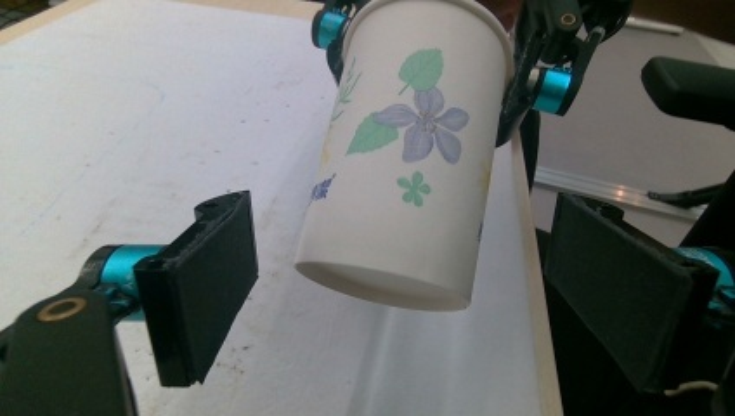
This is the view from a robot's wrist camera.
- Depth of the surface at (520, 278) from the viewer (cm)?
- 22.4 centimeters
- Please estimate how far the surface at (520, 278) lies from the surface at (47, 82). I need it in cm.
- 42.2 centimeters
- Depth reading at the surface at (155, 186) (cm)?
- 25.5 centimeters
- I want to know how far the surface at (273, 257) is from the surface at (58, 143). I need it in cm.
- 20.1 centimeters
- please estimate depth for the surface at (58, 143)
I need it in cm.
- 27.9 centimeters
- Could you estimate how much farther the surface at (678, 196) is from the camera than the surface at (273, 257) (cm)?
- 90.9 centimeters
